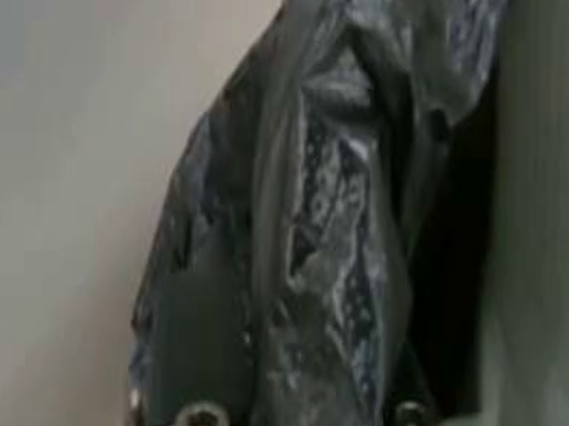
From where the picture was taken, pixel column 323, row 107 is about 9.7 cm away.
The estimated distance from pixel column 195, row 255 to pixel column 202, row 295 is 0.5 cm.
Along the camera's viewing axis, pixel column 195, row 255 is 11.2 cm out.
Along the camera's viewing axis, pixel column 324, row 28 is 10.0 cm out.
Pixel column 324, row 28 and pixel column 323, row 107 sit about 0.9 cm from each other.
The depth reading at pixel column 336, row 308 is 9.3 cm.
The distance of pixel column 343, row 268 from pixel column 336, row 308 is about 0.4 cm.
